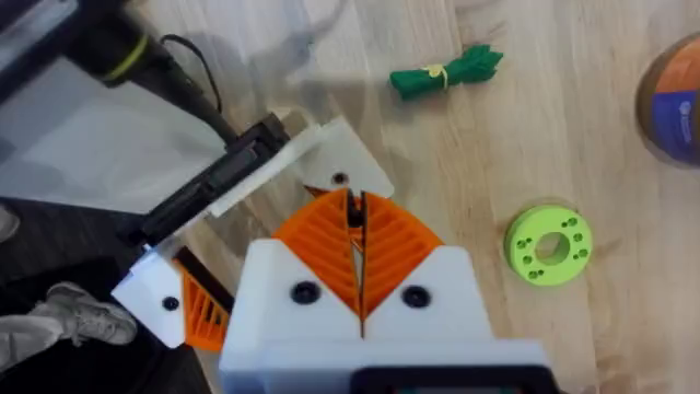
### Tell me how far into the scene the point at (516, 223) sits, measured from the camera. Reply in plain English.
Depth: 423 mm.

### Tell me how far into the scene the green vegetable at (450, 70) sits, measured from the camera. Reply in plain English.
Depth: 372 mm.

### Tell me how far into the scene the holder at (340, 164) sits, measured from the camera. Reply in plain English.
Depth: 227 mm.

